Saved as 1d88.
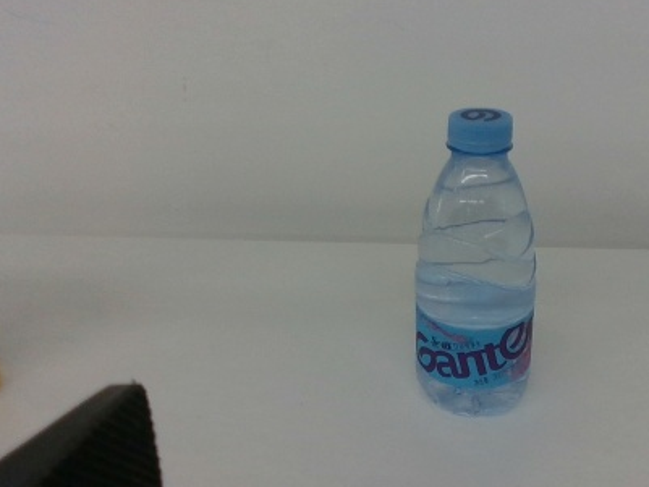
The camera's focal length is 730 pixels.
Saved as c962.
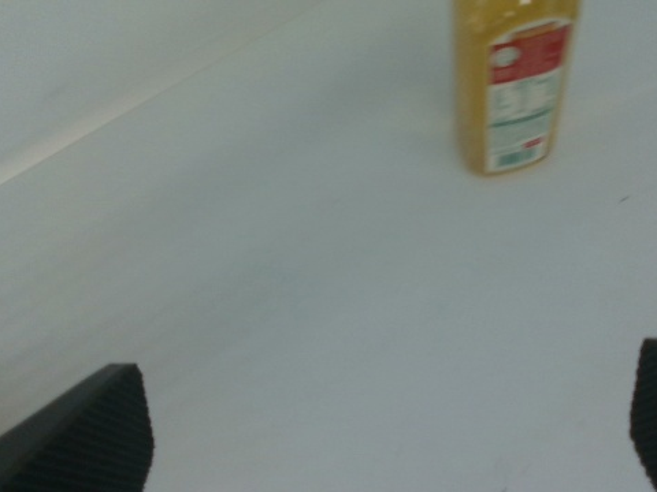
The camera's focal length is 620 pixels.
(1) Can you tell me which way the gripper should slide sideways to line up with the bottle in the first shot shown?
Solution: Right.
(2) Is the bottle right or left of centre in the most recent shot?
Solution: Right.
